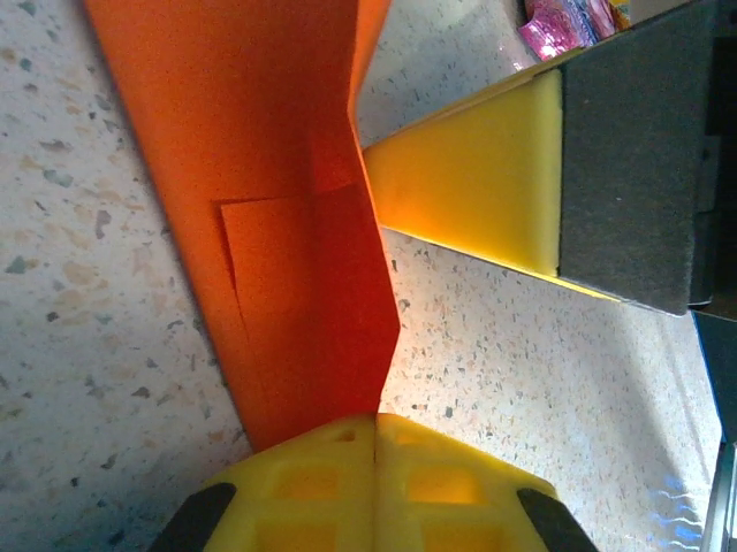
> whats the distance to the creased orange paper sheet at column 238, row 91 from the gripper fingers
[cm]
7.7
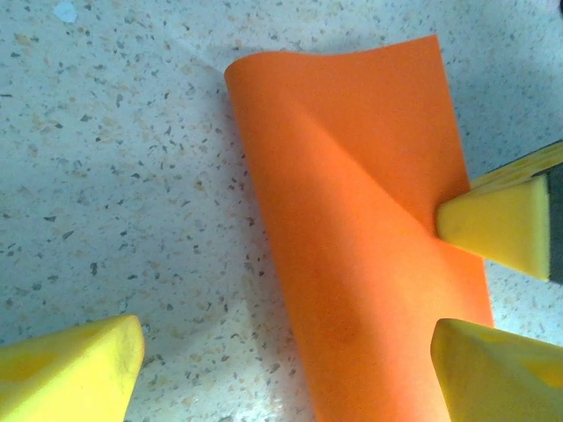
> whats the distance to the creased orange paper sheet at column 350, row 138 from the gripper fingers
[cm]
7.9
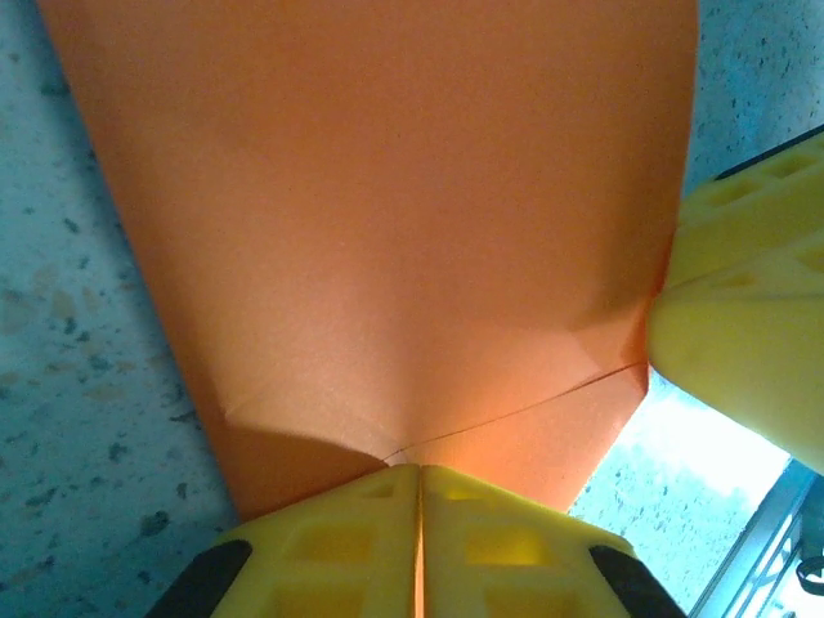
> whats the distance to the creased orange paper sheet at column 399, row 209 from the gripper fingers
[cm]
5.2
